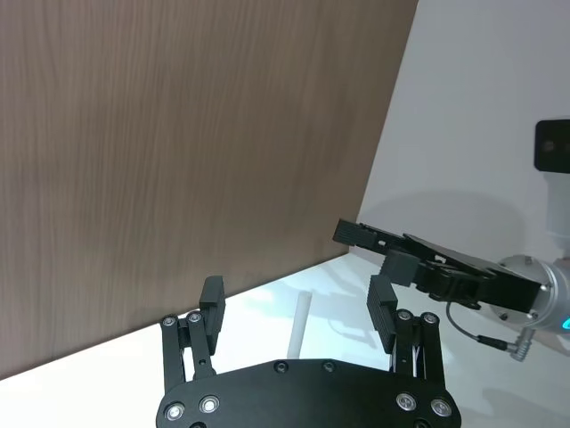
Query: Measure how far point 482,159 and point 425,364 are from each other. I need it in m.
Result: Approx. 0.657 metres
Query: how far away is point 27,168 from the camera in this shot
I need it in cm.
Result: Approx. 30.6 centimetres
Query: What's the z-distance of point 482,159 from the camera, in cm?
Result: Approx. 68.3 centimetres
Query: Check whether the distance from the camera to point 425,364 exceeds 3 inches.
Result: Yes
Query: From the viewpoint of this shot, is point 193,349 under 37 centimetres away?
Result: Yes
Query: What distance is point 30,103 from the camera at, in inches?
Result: Approx. 11.5 inches
